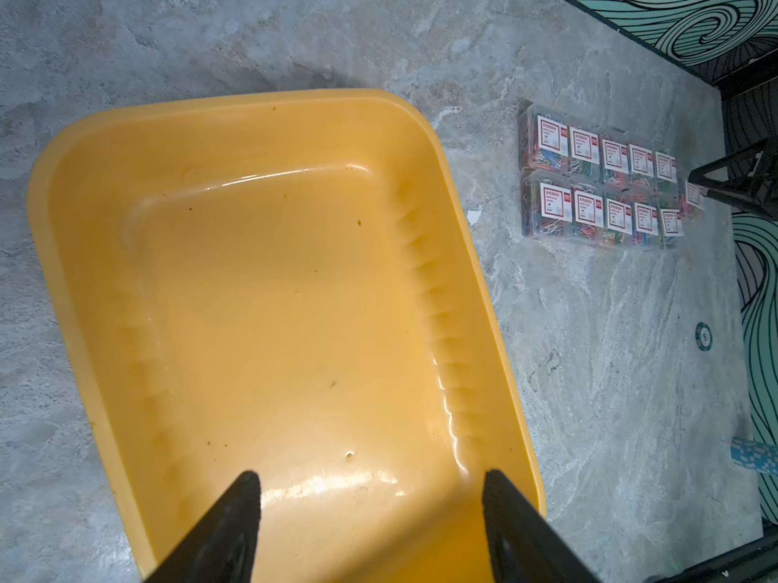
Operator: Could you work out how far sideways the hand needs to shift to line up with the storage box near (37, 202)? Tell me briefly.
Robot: Estimate: 15.9cm to the left.
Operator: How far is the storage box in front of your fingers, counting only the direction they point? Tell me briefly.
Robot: 9.6cm along the approach axis.
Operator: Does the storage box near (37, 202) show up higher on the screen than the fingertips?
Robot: Yes.
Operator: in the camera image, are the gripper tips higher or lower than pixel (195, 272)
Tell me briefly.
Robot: The gripper tips are lower in the camera image.
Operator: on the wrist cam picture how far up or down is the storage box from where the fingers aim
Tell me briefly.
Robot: Target offset 5.6cm up.
